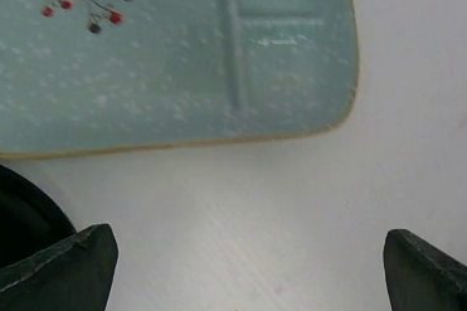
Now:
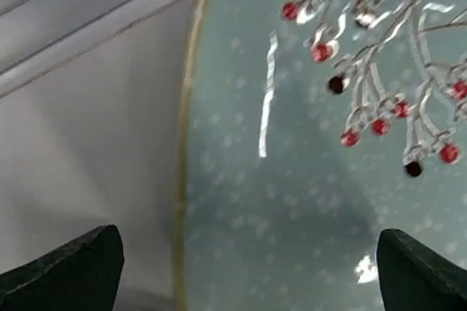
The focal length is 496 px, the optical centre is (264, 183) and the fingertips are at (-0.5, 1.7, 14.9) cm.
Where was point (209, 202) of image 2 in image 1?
out of view
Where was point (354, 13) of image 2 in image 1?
out of view
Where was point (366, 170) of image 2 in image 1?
[63, 31]
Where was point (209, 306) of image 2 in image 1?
out of view
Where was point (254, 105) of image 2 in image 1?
out of view
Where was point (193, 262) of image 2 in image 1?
out of view
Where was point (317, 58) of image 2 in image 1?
out of view
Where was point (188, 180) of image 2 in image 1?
out of view
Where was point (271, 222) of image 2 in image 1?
[6, 64]
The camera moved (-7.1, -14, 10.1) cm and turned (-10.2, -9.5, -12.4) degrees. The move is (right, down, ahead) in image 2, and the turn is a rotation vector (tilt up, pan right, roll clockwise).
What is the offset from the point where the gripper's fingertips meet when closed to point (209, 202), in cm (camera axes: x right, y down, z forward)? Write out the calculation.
Same point in image 1: out of view, so can't triangulate
Depth by eye ≈ 13.8 cm
Right of the camera = (x - centre x) · depth / focal length = (209 - 264) · 13.8 / 496 = -1.5 cm
Down from the camera = (y - centre y) · depth / focal length = (202 - 183) · 13.8 / 496 = 0.5 cm
From the fingertips = (right, down, depth) - fingertips = (-1.5, 0.5, 13.8) - (-0.5, 1.7, 14.9) = (-1.0, -1.2, -1.1) cm
Between the fingers? maybe
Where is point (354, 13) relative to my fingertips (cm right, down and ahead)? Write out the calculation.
Same point in image 1: out of view, so can't triangulate
Depth by eye ≈ 13.7 cm
Right of the camera = (x - centre x) · depth / focal length = (354 - 264) · 13.7 / 496 = 2.5 cm
Down from the camera = (y - centre y) · depth / focal length = (13 - 183) · 13.7 / 496 = -4.7 cm
From the fingertips = (right, down, depth) - fingertips = (2.5, -4.7, 13.7) - (-0.5, 1.7, 14.9) = (3.0, -6.4, -1.2) cm
Between the fingers? no
